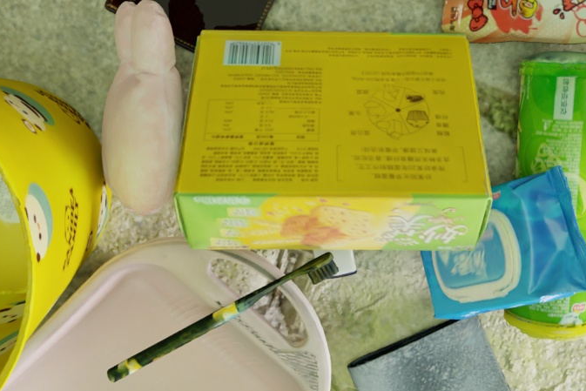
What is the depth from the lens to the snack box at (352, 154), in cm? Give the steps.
Opposite edges: (181, 140), (483, 140)
Physical size parallel to the image plane: about 22.1 cm
Size in the image = 483 - 181 = 302 px
Focal length: about 800 px
Depth = focal length * physical size / size in the image = 800 * 22.1 / 302 = 58.5 cm
